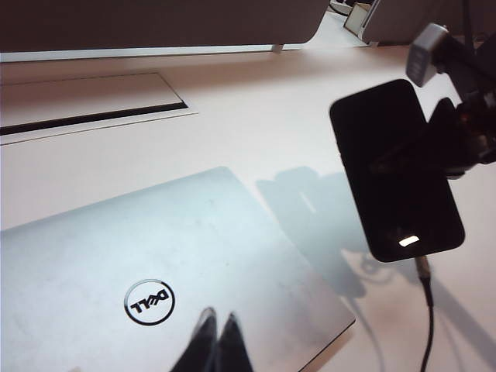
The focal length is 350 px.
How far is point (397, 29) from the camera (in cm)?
103.2
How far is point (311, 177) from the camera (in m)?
0.510
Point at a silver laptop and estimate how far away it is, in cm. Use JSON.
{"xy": [109, 280], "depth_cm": 29.1}
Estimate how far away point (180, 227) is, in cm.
35.1
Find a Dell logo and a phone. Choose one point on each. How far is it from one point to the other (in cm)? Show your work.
Dell logo: at (149, 300), depth ≈ 29.0 cm
Phone: at (408, 215), depth ≈ 31.6 cm
Difference across the image ≈ 23.5 cm
Depth difference = 31.6 − 29.0 = 2.6 cm
Distance = √(difference across the image² + depth difference²) = √(23.5² + 2.6²) = 23.6 cm
